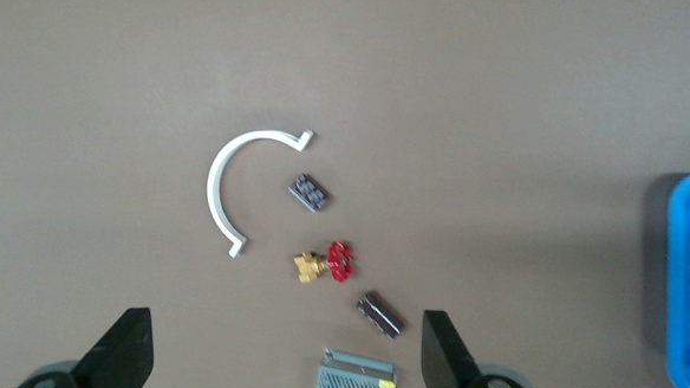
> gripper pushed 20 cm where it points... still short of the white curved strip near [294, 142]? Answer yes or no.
yes
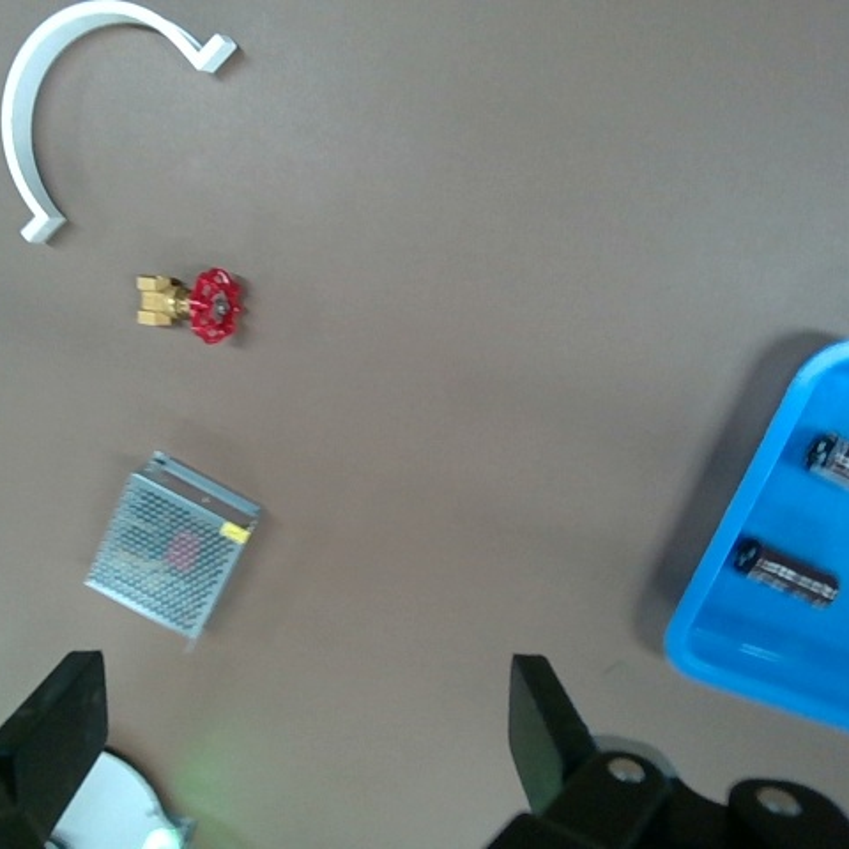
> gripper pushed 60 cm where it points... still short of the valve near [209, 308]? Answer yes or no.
no
